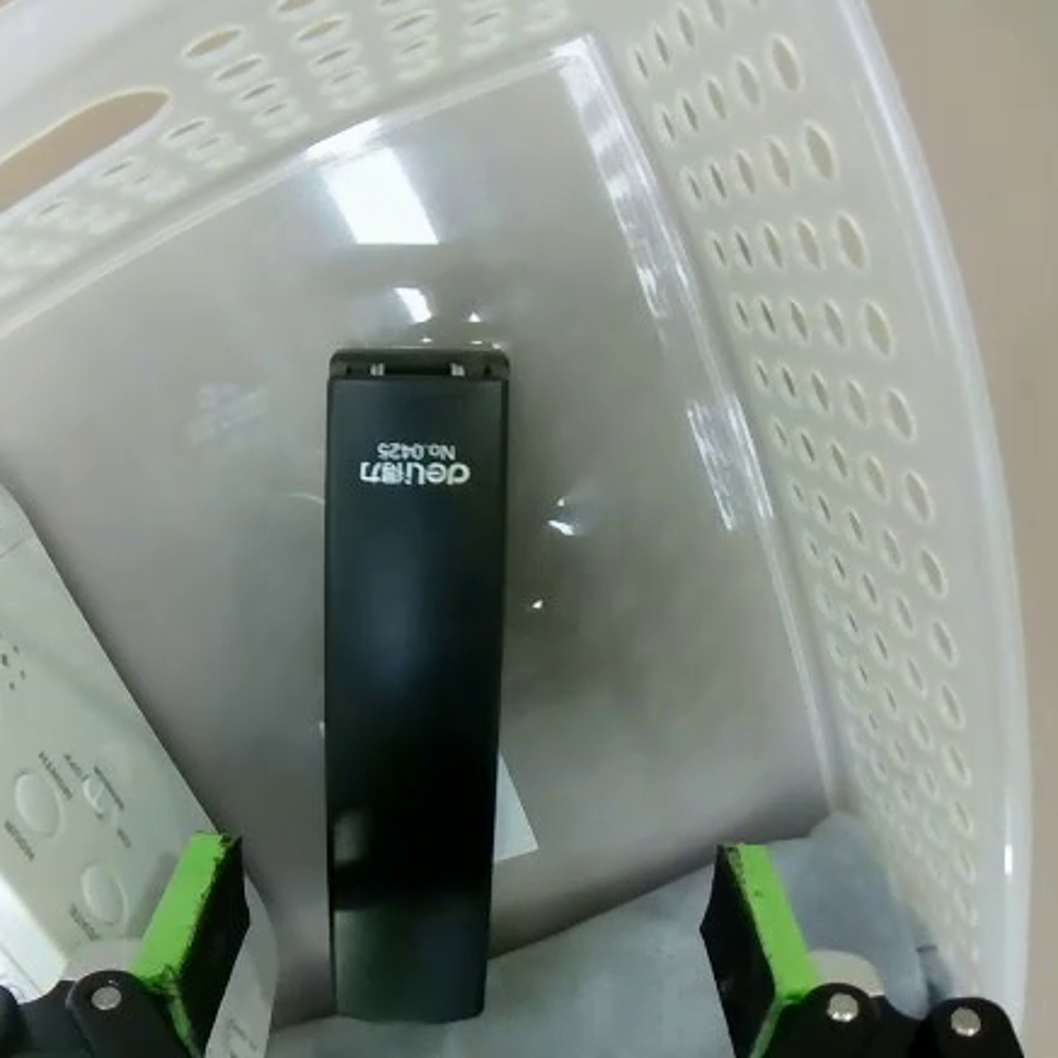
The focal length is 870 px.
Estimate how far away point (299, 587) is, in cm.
18.2
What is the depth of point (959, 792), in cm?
13.2
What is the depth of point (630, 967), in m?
0.182
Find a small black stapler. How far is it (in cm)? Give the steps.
Position in the image: (412, 696)
Edges: (325, 684), (499, 687)
Size in pixels = √((499 - 325)² + (687 - 684)²) = 174 px
Real size ≈ 2.9 cm
Distance from the camera = focal length · real size / size in pixels = 870 · 2.9 / 174 = 14.5 cm
